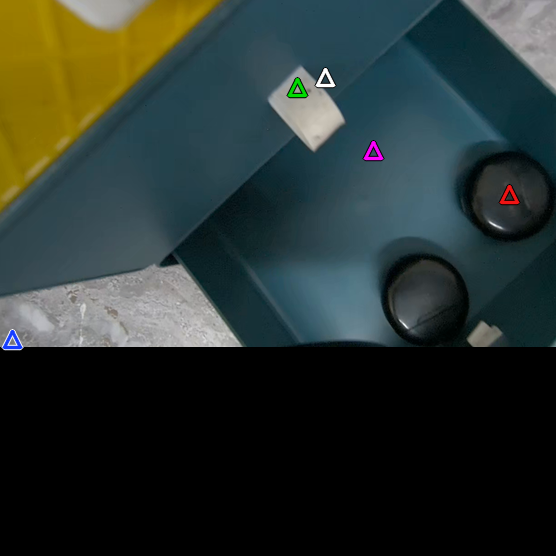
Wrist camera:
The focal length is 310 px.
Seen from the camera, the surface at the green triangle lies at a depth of 9.6 centimetres.
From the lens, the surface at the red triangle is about 15.4 centimetres away.
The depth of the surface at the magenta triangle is 19.6 centimetres.
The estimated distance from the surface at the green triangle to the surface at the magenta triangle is 11.6 centimetres.
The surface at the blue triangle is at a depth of 25.7 centimetres.
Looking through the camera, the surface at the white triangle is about 11.1 centimetres away.
